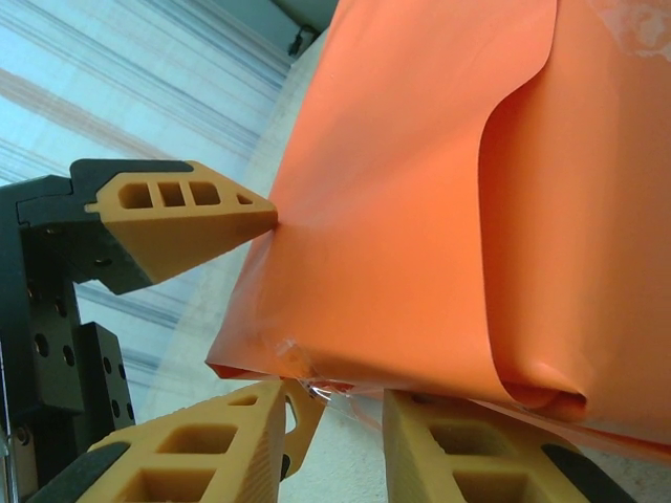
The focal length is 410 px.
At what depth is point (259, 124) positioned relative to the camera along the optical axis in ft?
2.343

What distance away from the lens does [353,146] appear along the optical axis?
0.131 metres

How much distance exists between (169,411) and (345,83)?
0.422 m

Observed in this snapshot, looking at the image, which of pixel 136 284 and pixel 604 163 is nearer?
pixel 604 163

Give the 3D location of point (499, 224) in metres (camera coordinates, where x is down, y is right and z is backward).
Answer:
(-0.004, 0.026, -0.064)

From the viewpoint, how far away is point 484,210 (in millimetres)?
67

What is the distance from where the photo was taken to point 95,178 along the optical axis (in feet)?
0.445

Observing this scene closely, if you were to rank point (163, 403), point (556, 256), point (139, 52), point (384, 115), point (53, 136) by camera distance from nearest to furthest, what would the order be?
point (556, 256)
point (384, 115)
point (163, 403)
point (53, 136)
point (139, 52)

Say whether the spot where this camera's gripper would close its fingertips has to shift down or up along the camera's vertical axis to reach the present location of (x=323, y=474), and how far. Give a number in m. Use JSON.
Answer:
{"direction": "down", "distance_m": 0.069}

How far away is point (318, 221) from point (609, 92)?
0.265 feet

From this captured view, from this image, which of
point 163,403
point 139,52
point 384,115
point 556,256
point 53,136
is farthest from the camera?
point 139,52

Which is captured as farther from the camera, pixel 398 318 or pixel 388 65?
pixel 388 65

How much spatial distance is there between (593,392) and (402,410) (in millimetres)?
34

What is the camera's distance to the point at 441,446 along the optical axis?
73mm

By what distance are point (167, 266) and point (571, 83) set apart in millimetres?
150

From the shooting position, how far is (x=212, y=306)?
482mm

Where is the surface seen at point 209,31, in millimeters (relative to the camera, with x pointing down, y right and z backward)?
(-356, -203, -672)

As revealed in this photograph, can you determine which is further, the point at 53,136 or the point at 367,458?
the point at 53,136

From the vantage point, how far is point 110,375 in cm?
14.8

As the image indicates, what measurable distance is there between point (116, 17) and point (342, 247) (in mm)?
695

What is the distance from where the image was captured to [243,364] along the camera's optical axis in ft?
0.430

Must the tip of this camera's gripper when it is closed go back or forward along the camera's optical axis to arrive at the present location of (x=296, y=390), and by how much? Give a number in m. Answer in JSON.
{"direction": "forward", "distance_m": 0.033}

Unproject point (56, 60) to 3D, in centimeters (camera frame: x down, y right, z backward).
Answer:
(-26.7, -39.1, -57.8)

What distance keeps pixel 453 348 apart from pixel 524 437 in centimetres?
2.1

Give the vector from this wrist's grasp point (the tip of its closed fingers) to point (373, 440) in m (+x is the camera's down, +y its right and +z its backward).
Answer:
(0.046, 0.016, -0.077)

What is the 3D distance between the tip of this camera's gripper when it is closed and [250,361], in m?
0.043

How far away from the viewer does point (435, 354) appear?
0.211 ft
